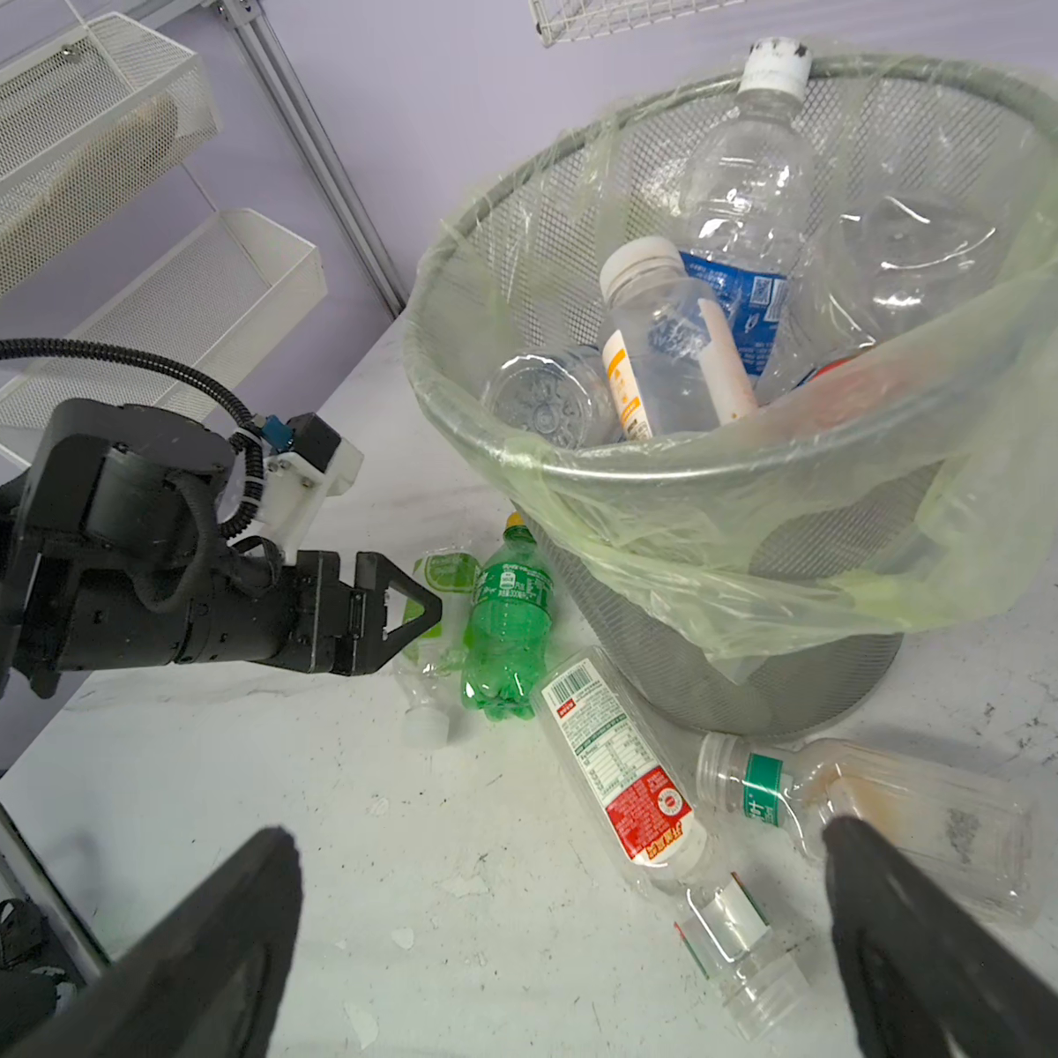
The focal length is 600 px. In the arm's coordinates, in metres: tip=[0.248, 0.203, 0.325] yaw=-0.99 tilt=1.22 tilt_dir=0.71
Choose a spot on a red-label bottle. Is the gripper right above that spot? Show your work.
Red-label bottle: at (619, 761)
Where the gripper would land: (729, 1002)
Gap right in the image ~ -0.039 m
Gap up in the image ~ 0.103 m
Image right, in the arm's axes = (cos(yaw), sin(yaw)) = (cos(-0.99), sin(-0.99)) = (0.549, -0.836)
Image up, in the arm's axes = (-sin(yaw), cos(yaw)) = (0.836, 0.549)
Move = gap right * image right + gap up * image up = -0.039 * (0.549, -0.836) + 0.103 * (0.836, 0.549) = (0.065, 0.089) m
Goal = tip + move = (0.248, 0.203) + (0.065, 0.089) = (0.313, 0.292) m
Distance to move = sqrt(0.065**2 + 0.089**2) = 0.110 m
Lined up (within 0.02 m)? 0.110 >= 0.02, so no
